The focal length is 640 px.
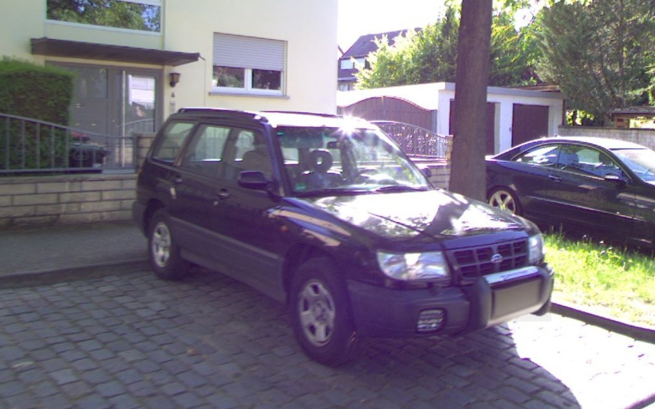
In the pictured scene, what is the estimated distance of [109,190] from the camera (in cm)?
834

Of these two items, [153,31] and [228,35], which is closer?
[153,31]

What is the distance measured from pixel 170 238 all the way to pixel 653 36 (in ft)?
69.1

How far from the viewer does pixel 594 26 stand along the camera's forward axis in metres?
20.2

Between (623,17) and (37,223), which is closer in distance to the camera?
(37,223)

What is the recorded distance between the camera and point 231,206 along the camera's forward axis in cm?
506

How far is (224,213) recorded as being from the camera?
5179mm

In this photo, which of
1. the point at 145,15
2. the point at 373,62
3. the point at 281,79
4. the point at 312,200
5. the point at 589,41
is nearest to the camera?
the point at 312,200

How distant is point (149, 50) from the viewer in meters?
12.2

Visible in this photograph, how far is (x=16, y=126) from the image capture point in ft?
25.6

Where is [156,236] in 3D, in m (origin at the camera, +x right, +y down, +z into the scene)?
(-1.63, 0.28, 6.32)

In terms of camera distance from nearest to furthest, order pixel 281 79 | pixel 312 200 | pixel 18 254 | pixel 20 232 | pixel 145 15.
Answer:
pixel 312 200, pixel 18 254, pixel 20 232, pixel 145 15, pixel 281 79

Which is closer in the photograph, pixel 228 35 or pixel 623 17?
pixel 228 35

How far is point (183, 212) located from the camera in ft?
18.6

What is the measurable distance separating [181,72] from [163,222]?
8.35 m

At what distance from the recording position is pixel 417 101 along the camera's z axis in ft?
60.0

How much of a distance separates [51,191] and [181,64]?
6496mm

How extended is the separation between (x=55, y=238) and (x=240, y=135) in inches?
124

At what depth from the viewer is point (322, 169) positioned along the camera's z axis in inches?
233

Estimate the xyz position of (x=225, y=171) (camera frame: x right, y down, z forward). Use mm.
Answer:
(-850, -273, 5435)

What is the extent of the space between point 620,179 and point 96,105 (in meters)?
9.88

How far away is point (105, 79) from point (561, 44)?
14.0 m

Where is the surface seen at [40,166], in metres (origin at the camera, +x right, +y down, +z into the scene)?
(-3.48, -0.46, 8.00)
